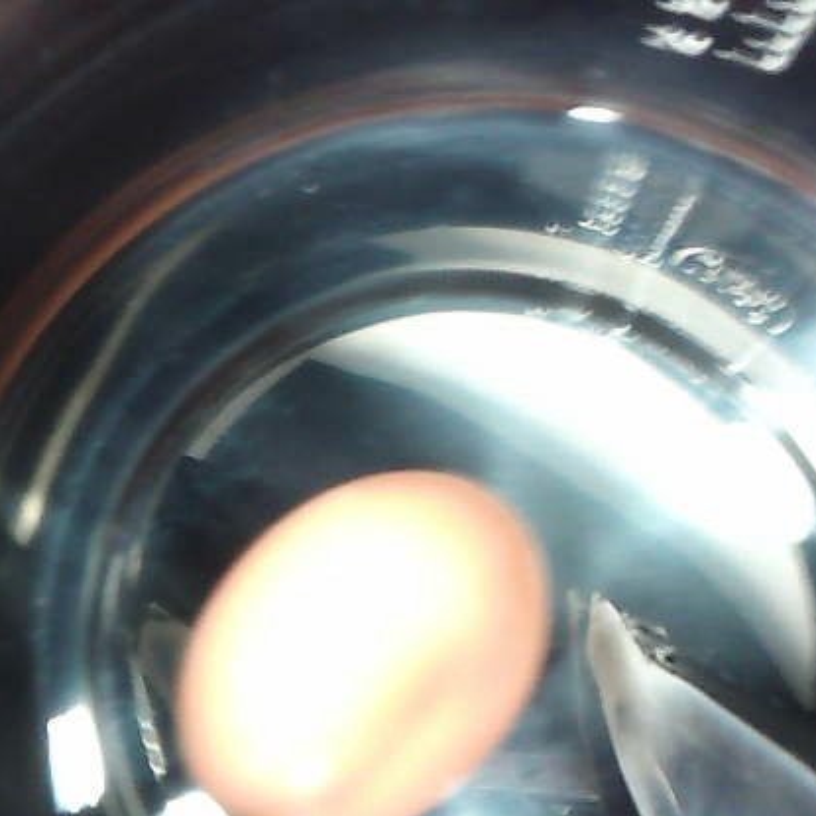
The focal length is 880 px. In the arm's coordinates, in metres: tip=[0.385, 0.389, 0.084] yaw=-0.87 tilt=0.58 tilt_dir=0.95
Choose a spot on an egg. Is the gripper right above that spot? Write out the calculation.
Egg: at (362, 651)
Going straight down, the gripper lands at: (293, 640)
Gap right in the image ≈ 0.012 m
Gap up in the image ≈ -0.001 m
Image right, in the arm's axes = (cos(yaw), sin(yaw)) = (cos(-0.87), sin(-0.87)) = (0.645, -0.764)
Image up, in the arm's axes = (-sin(yaw), cos(yaw)) = (0.764, 0.645)
Move = gap right × image right + gap up × image up = 0.012 × (0.645, -0.764) + (-0.001) × (0.764, 0.645) = (0.007, -0.010) m
Goal = tip + move = (0.385, 0.389) + (0.007, -0.010) = (0.392, 0.379) m
Length of the move = √(0.007² + (-0.010)²) = 0.012 m
Lined up (within 0.02 m)? 0.012 < 0.02, so yes
